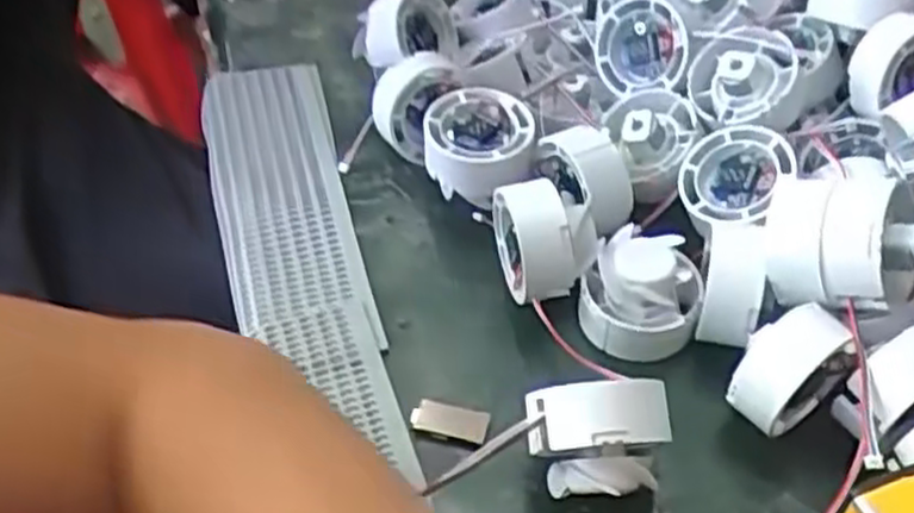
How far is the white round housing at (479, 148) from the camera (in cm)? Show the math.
Edge pixels: (484, 87), (484, 210)
Physical size ≈ 6.1 cm
Size in the image = 210 - 87 = 123 px
Focal length ≈ 920 px
Depth = focal length × physical size / size in the image = 920 × 6.1 / 123 = 45.6 cm
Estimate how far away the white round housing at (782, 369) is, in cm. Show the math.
Edge pixels: (834, 316), (741, 414)
Physical size ≈ 5.5 cm
Size in the image = √((834 - 741)² + (414 - 316)²) = 135 px
Depth = focal length × physical size / size in the image = 920 × 5.5 / 135 = 37.5 cm
